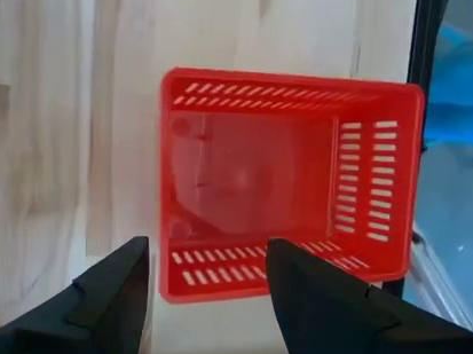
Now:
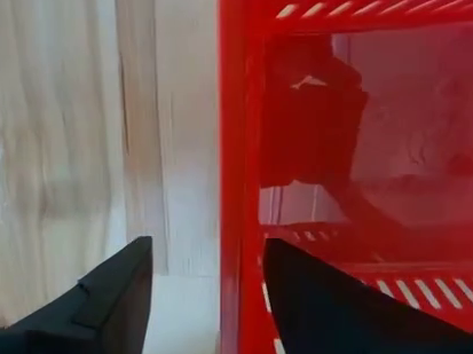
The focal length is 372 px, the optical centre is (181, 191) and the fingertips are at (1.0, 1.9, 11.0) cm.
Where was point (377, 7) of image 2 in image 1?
[228, 102]
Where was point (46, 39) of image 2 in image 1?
[49, 104]
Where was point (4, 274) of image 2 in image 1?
out of view
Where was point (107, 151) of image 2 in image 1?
[78, 171]
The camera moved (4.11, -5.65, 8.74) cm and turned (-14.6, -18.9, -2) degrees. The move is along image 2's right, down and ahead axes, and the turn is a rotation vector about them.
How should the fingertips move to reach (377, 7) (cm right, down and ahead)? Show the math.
In image 1: (228, 102)
Lens distortion: too large to triangulate
Estimated depth: about 10.8 cm
Right of the camera = (x - centre x) * depth / focal length = (377 - 181) * 10.8 / 372 = 5.7 cm
Down from the camera = (y - centre y) * depth / focal length = (7 - 191) * 10.8 / 372 = -5.3 cm
Offset = (right, down, depth) - fingertips = (5.7, -5.3, 10.8) - (1.0, 1.9, 11.0) = (4.7, -7.2, -0.2) cm
Between the fingers? no
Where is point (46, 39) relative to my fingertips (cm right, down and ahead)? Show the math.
In image 1: (49, 104)
Lens distortion: small
With the camera's turn undone = (49, 104) rotated by (14.6, 18.9, 2) degrees = (176, 1)
Disparity in x = 176 - 46 = 130 px
Pixels from centre = 176 - 181 = -5 px
Depth = (focal length * move right - pixels from centre * move ahead) / disparity = (372 * 4.11 - (-5) * 8.74) / 130 = (1528.92 - (-43.7)) / 130 = 1572.62 / 130 = 12.1 cm
Right of the camera = (x - centre x) * depth / focal length = (46 - 181) * 12.1 / 372 = -4.4 cm
Down from the camera = (y - centre y) * depth / focal length = (39 - 191) * 12.1 / 372 = -4.9 cm
Offset = (right, down, depth) - fingertips = (-4.4, -4.9, 12.1) - (1.0, 1.9, 11.0) = (-5.4, -6.8, 1.1) cm
Between the fingers? no
